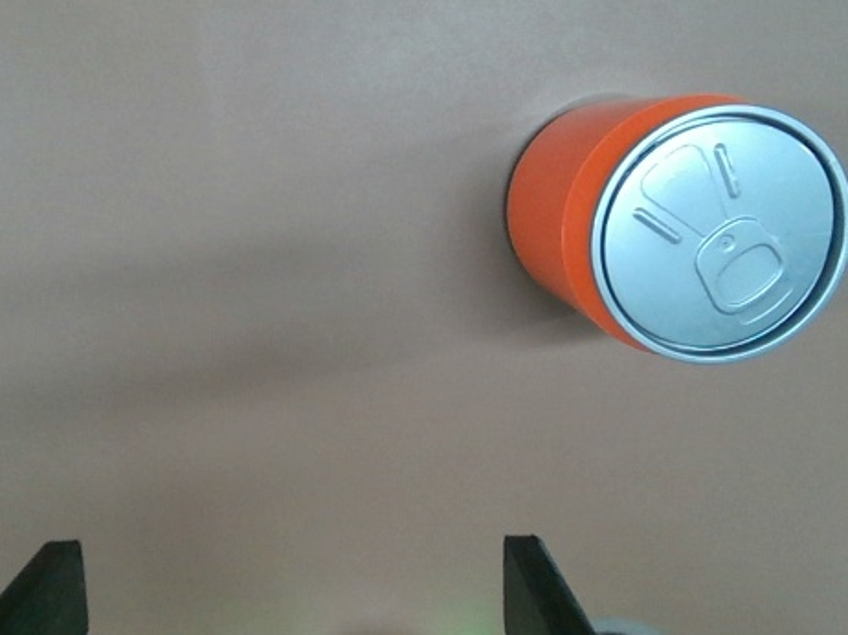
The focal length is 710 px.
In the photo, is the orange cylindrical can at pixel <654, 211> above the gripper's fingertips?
Yes
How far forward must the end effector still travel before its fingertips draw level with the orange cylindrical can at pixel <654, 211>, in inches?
11.0 in
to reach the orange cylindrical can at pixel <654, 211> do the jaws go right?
Yes
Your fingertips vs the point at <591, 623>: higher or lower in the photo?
Higher
